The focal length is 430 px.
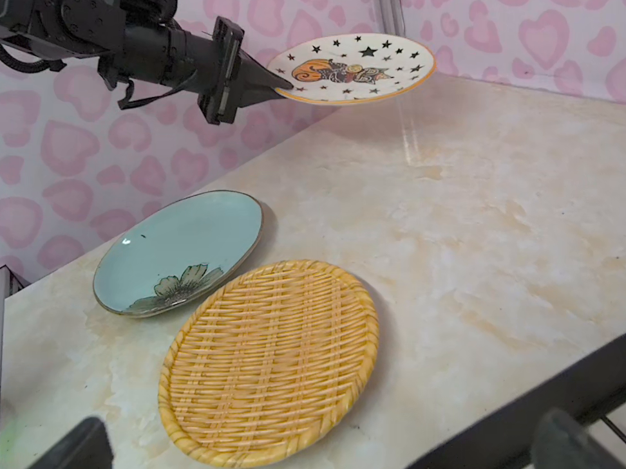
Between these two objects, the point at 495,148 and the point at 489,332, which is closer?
the point at 489,332

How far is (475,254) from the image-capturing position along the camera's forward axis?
388mm

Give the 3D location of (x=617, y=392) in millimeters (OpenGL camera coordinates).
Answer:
(161, -77, -235)

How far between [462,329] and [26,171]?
1.924ft

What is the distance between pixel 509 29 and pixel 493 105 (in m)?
0.126

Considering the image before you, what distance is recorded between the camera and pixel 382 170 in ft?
1.762

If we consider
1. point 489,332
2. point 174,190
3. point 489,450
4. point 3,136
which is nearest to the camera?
point 489,450

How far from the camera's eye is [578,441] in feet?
0.261

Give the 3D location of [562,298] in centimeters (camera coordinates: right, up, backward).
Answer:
(18.9, -4.4, -33.1)

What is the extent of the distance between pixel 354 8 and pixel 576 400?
705 millimetres

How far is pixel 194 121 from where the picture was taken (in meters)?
0.686

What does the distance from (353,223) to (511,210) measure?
0.521ft

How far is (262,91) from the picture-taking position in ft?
1.601

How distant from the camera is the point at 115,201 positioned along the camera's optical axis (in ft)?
2.199

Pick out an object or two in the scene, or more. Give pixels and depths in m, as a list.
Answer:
- woven plate (272, 361): 0.357 m

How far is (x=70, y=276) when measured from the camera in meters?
0.555

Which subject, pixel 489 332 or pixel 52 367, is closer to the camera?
pixel 489 332

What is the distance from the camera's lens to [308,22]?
0.722 m
